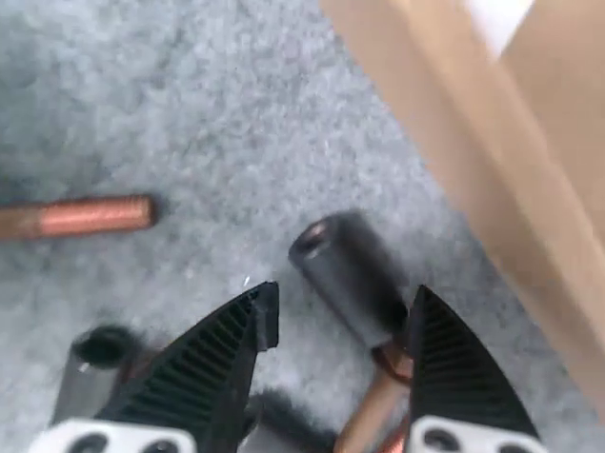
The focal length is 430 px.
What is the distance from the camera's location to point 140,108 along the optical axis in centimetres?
11.0

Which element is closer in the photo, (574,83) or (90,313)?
(574,83)

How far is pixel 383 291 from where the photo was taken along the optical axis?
11.6cm

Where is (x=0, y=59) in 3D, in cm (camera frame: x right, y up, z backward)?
(-7.4, 4.1, -10.6)

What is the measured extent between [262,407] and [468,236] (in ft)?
0.27

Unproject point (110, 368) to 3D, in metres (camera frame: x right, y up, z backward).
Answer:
(-0.054, -0.040, -0.122)

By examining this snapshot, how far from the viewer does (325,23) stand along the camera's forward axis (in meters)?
0.10

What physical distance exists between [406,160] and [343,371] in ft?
0.24

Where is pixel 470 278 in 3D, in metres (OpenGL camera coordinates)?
(0.051, -0.016, -0.131)

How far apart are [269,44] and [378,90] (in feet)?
0.10

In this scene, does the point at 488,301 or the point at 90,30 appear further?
the point at 488,301

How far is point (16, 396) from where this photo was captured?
14.4cm

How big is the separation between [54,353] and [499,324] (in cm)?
14.2

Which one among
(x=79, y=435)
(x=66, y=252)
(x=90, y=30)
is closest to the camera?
(x=79, y=435)

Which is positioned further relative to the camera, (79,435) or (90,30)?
(90,30)

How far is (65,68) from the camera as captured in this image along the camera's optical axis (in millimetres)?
107

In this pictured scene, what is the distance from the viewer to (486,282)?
0.13 metres

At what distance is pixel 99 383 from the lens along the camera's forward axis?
122 millimetres

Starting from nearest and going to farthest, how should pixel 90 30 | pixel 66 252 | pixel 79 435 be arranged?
pixel 79 435, pixel 90 30, pixel 66 252

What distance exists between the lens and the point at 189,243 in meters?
0.12

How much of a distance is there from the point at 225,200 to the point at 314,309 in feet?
0.14

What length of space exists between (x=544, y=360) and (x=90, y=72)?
0.527ft

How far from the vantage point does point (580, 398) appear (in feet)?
0.49
